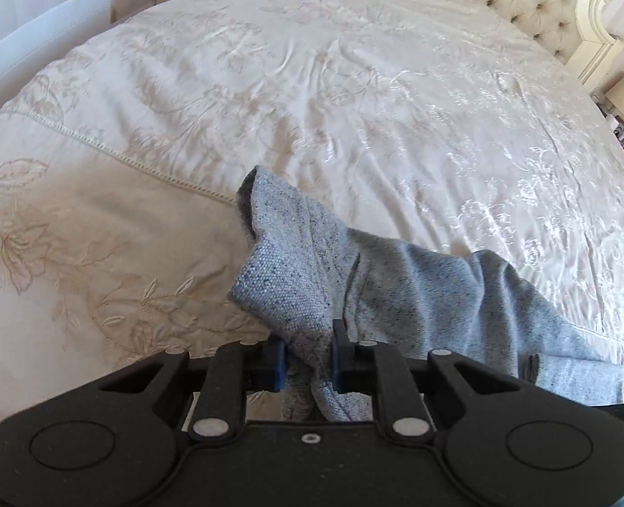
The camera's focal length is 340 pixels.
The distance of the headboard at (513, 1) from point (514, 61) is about 56 cm.
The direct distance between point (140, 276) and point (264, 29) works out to 43 cm.
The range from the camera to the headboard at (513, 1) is 112 cm.
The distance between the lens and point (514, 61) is 102 cm.
